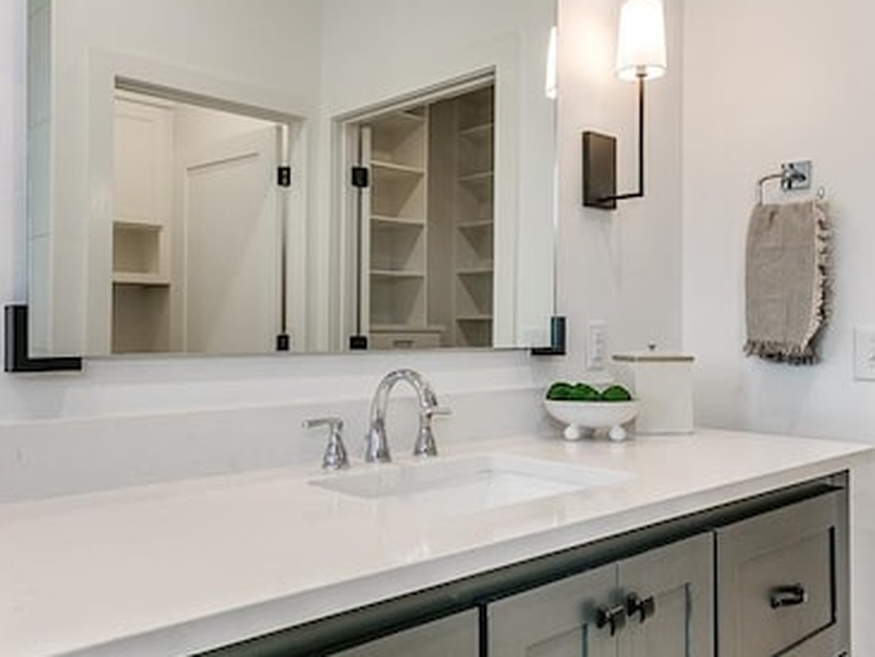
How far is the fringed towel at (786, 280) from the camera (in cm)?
199.7
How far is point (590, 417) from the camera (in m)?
1.757
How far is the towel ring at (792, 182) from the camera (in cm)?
206.1
